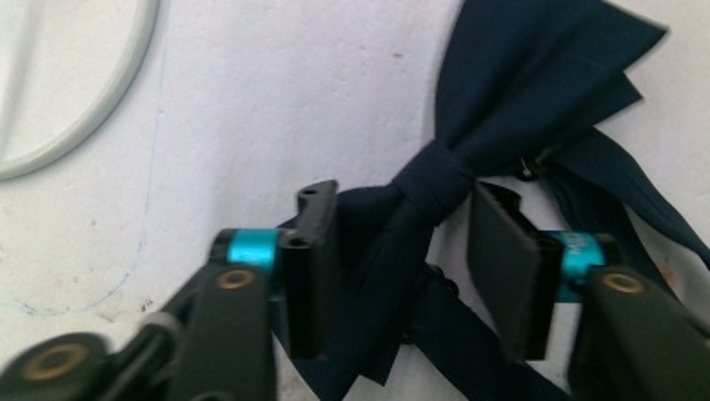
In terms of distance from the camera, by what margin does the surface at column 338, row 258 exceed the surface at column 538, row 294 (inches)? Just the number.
0.9
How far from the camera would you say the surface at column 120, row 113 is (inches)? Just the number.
5.2
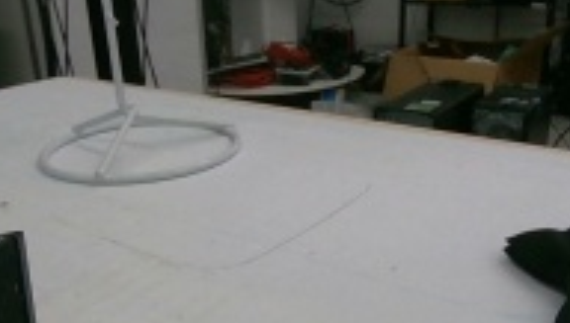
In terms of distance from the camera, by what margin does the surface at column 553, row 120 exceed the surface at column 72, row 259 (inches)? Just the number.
92.4
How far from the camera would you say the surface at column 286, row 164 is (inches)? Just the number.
16.1
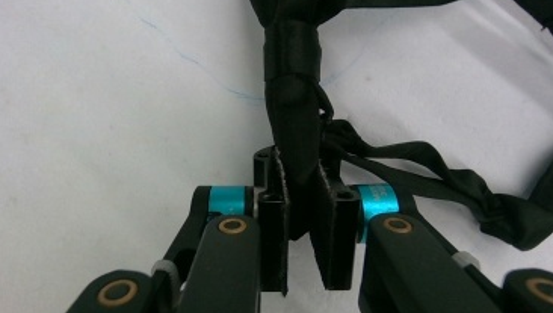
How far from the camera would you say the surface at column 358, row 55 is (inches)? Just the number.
4.5
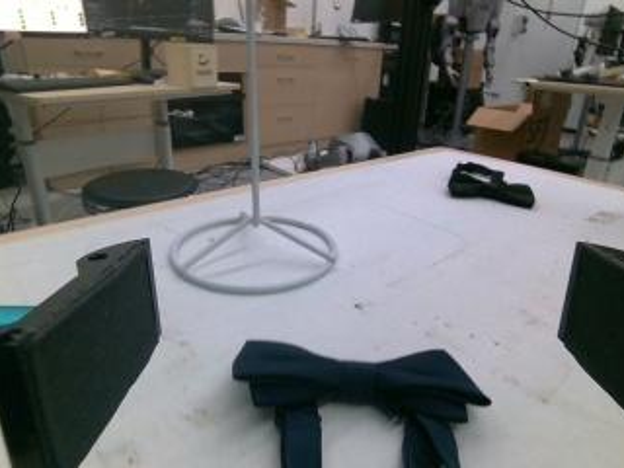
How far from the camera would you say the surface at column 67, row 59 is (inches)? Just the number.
81.9
